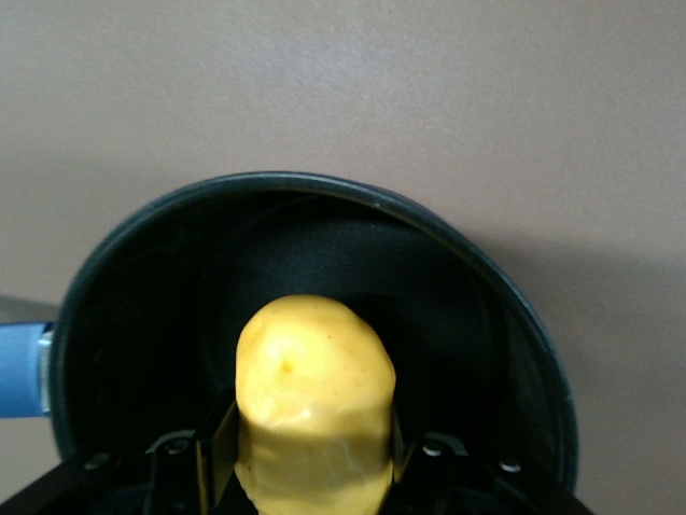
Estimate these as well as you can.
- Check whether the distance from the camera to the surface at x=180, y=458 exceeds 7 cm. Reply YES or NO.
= YES
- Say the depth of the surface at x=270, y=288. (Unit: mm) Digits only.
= 186
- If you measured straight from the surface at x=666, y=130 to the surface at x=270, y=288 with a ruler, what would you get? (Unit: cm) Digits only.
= 17.9
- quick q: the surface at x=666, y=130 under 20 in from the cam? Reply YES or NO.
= YES
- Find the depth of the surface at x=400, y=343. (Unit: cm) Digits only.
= 19.3
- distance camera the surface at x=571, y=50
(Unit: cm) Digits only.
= 17.0
